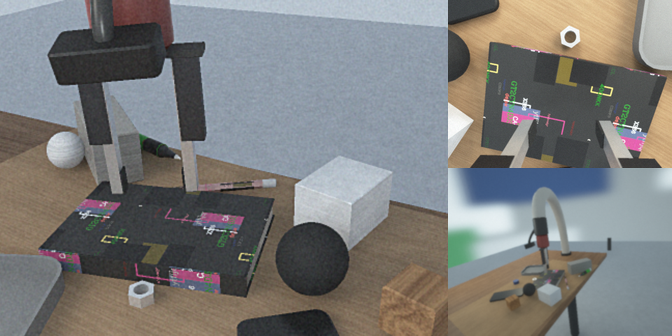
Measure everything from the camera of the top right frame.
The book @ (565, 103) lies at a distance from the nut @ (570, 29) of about 3.0 inches.
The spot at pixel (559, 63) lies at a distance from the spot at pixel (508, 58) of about 2.1 inches.
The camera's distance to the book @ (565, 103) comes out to 6.7 inches.
